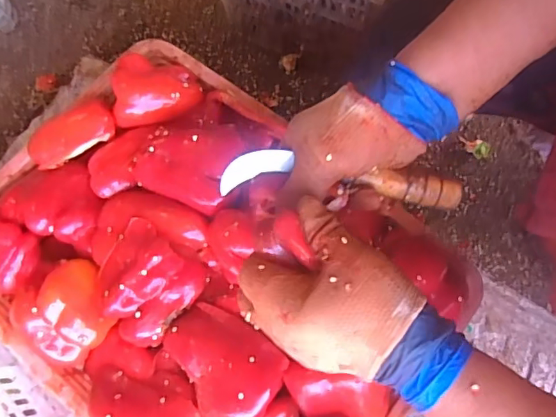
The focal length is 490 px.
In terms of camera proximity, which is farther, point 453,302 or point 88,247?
point 88,247

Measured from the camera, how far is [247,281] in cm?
31.6

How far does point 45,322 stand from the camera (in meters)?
0.515

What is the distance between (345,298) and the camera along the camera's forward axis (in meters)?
0.290

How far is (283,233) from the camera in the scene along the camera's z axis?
1.039 ft

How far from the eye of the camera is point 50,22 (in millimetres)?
1009

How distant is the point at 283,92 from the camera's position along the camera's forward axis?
90.9 cm

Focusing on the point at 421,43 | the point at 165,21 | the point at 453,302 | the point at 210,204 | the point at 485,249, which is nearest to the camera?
the point at 421,43

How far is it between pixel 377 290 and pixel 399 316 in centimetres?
2.0

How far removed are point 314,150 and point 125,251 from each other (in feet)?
0.859

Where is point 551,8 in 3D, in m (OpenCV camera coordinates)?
(0.187, -0.137, 0.307)

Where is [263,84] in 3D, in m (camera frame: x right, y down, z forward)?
(-0.023, -0.234, 0.921)

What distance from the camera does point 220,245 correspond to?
48.8 cm

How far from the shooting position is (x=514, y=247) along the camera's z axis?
786mm

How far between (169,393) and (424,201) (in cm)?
30.2

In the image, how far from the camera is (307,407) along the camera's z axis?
0.482m

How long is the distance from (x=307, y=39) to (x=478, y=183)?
39.4 centimetres

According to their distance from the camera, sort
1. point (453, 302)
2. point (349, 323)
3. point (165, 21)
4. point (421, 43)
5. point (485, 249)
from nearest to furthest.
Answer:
1. point (349, 323)
2. point (421, 43)
3. point (453, 302)
4. point (485, 249)
5. point (165, 21)

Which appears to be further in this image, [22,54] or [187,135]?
[22,54]

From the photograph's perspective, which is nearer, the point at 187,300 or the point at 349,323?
the point at 349,323

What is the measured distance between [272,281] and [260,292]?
1.0 cm

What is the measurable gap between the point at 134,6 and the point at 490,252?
2.692ft

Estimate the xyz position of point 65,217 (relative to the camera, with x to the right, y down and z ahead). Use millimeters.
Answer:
(-221, 8, 559)
